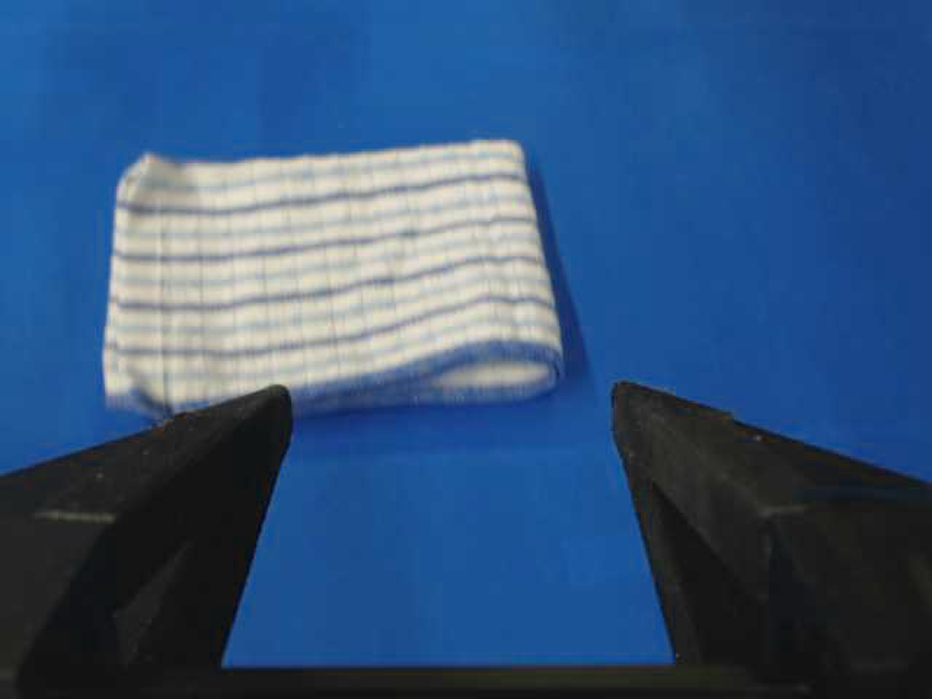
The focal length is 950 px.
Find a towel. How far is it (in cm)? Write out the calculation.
Position in the image: (328, 273)
Opposite edges: (109, 288), (549, 270)
Apparent size = sqrt((549 - 109)^2 + (288 - 270)^2) = 440 px
Actual size ≈ 17.9 cm
Distance = focal length * actual size / apparent size = 950 * 17.9 / 440 = 38.6 cm
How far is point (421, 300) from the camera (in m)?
0.384
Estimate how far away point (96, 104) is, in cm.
46.6
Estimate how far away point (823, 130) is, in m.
0.474
